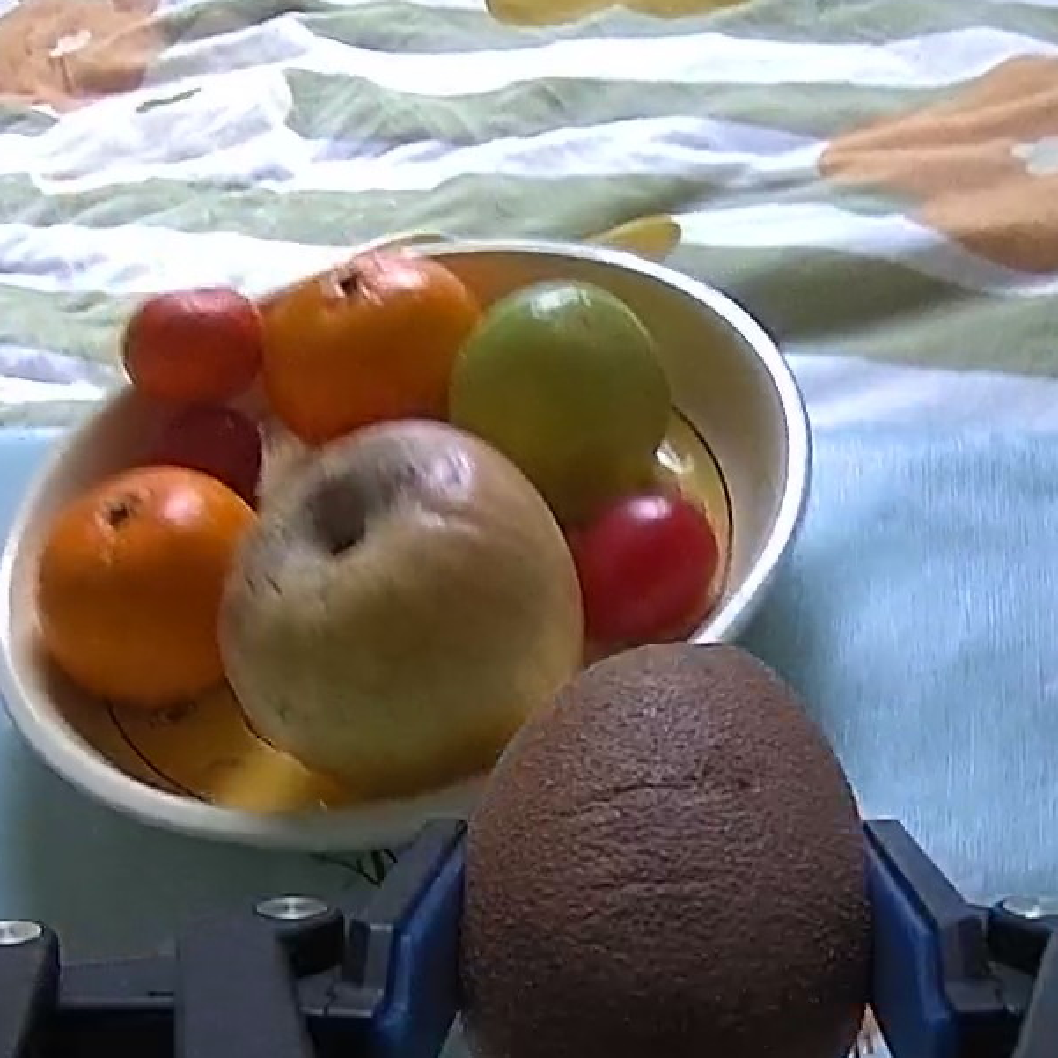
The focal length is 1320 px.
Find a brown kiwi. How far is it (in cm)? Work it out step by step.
Pixel: (661, 888)
Opposite edges: (463, 901), (866, 901)
Size in pixels = 866 - 463 = 403 px
Real size ≈ 3.8 cm
Depth = focal length * real size / size in pixels = 1320 * 3.8 / 403 = 12.4 cm
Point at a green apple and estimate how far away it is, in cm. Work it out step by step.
Pixel: (553, 379)
Opposite edges: (485, 313), (653, 468)
Size in pixels = sqrt((653 - 485)^2 + (468 - 313)^2) = 229 px
Real size ≈ 5.4 cm
Depth = focal length * real size / size in pixels = 1320 * 5.4 / 229 = 31.1 cm
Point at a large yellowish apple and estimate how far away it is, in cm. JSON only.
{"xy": [396, 625], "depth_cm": 23.0}
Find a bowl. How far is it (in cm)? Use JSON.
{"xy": [729, 363], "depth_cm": 32.3}
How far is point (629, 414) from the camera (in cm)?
30.2
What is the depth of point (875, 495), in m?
0.326
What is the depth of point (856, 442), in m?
0.344
